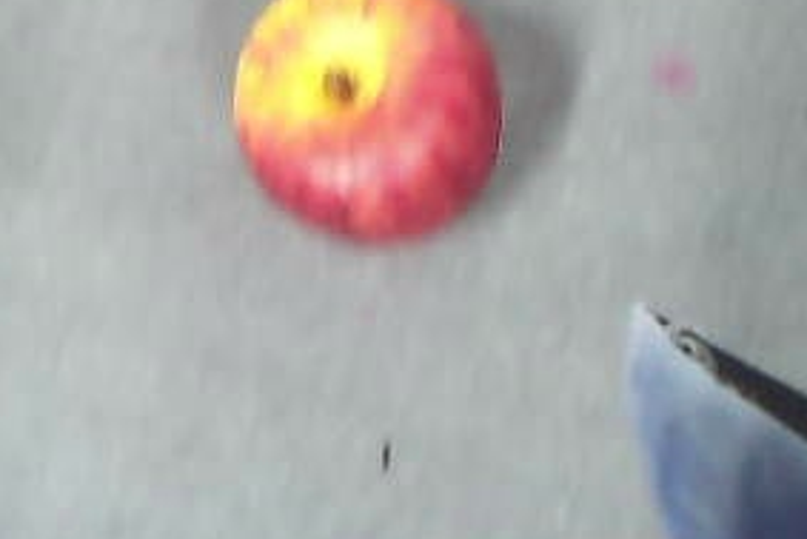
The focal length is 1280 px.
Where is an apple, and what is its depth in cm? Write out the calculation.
Location: (369, 109)
Opposite edges: (235, 102), (500, 102)
Size in pixels = 500 − 235 = 265 px
True size ≈ 6.8 cm
Distance = focal length × true size ÷ size in pixels = 1280 × 6.8 ÷ 265 = 32.8 cm
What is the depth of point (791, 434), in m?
0.11
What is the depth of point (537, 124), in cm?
37.3
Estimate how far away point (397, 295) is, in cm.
36.6
